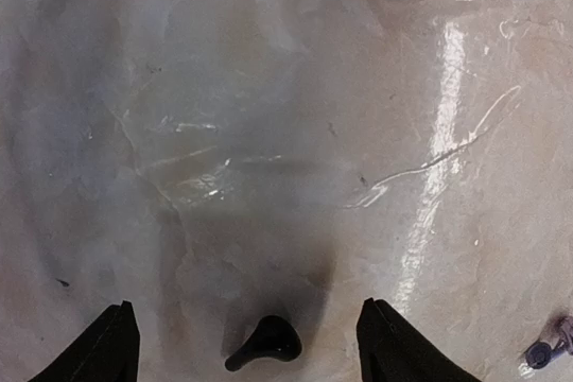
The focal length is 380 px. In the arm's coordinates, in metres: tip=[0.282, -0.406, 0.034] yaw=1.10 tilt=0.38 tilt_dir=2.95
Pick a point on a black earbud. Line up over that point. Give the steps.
Black earbud: at (275, 339)
Where the gripper would land: (253, 284)
Gap right in the image: about 0.007 m
Gap up in the image: about -0.021 m
Image right, in the arm's axes = (cos(yaw), sin(yaw)) = (cos(1.10), sin(1.10)) = (0.454, 0.891)
Image up, in the arm's axes = (-sin(yaw), cos(yaw)) = (-0.891, 0.454)
Move = gap right * image right + gap up * image up = 0.007 * (0.454, 0.891) + (-0.021) * (-0.891, 0.454) = (0.022, -0.003) m
Target = tip + move = (0.282, -0.406) + (0.022, -0.003) = (0.304, -0.409) m
Distance to move = sqrt(0.022^2 + (-0.003)^2) = 0.022 m
Lined up already (within 0.02 m)? 0.022 >= 0.02, so no
